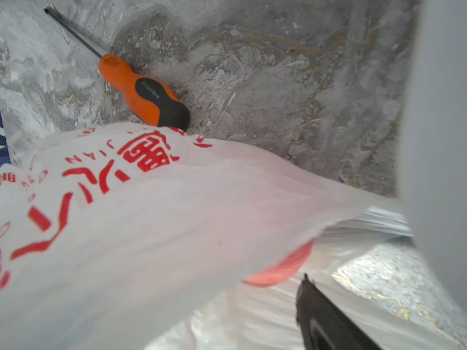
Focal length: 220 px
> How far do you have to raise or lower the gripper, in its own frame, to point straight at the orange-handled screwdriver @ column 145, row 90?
up 0.060 m
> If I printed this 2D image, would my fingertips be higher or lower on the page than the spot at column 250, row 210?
lower
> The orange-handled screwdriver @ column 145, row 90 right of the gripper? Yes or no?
no
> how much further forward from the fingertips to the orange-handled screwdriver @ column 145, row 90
roughly 0.117 m
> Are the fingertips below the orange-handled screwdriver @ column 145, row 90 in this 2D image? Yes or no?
yes
